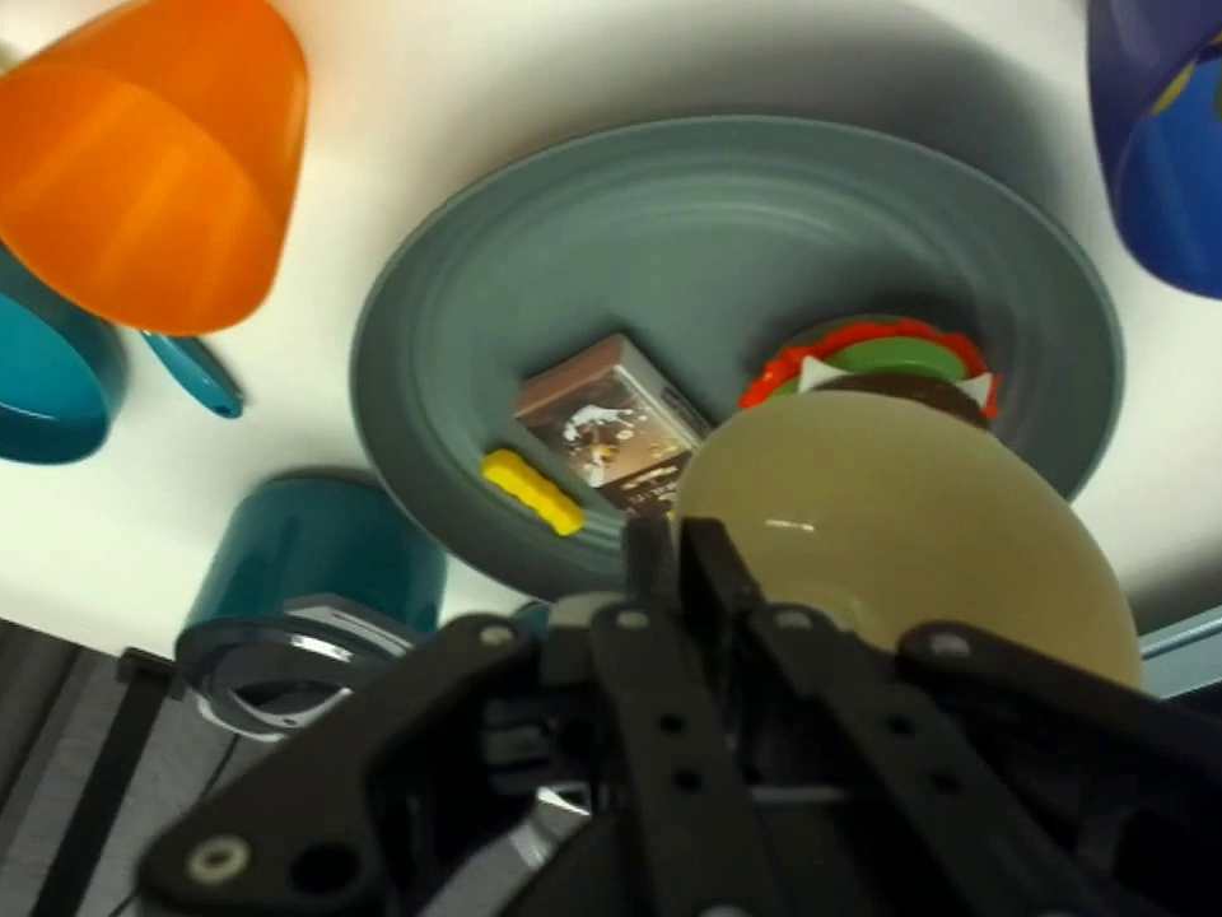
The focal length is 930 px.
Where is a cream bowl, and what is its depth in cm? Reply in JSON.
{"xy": [922, 521], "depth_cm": 18.4}
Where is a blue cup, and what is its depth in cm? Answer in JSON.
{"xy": [1213, 229], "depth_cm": 21.2}
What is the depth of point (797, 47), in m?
0.26
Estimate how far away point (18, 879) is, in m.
0.92
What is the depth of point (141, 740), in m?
0.59
